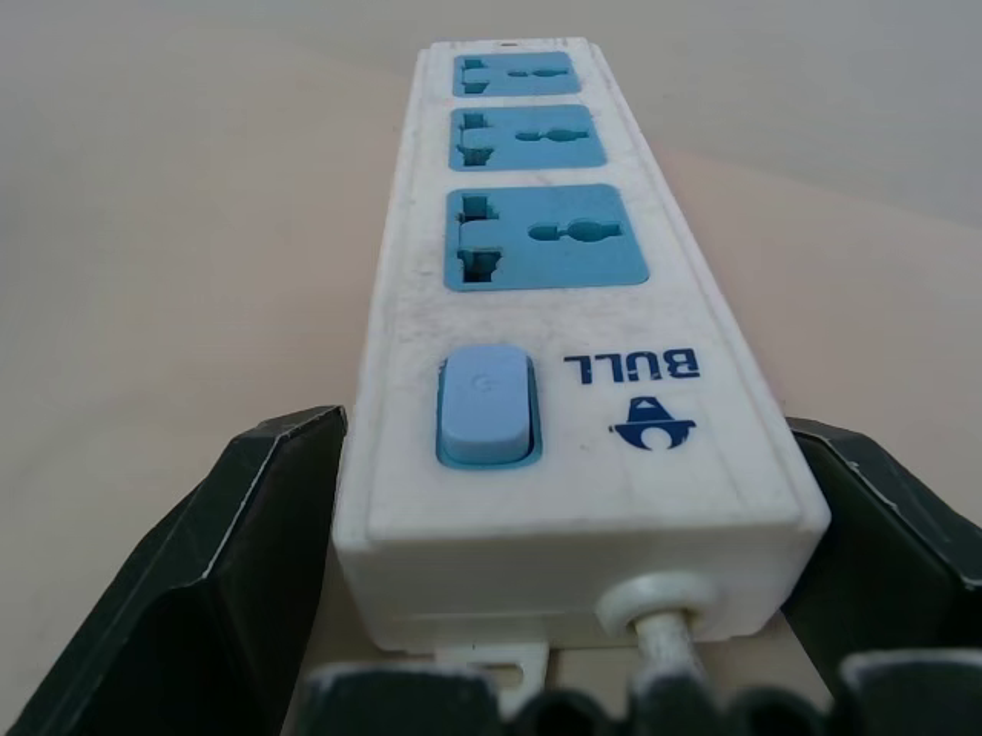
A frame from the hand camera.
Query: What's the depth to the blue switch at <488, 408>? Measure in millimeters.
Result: It's roughly 71 millimeters from the lens.
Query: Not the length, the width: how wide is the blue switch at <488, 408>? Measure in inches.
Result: I'd say 0.4 inches.
